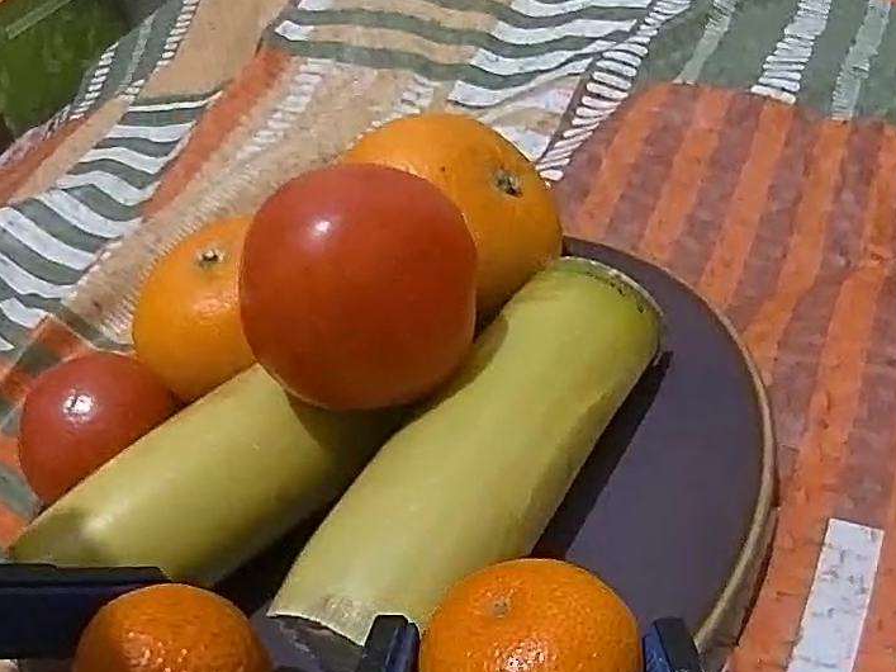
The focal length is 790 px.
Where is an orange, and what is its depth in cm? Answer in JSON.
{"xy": [527, 657], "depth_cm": 10.3}
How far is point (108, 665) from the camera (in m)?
0.122
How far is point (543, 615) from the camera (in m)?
0.107
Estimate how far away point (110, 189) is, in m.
0.367
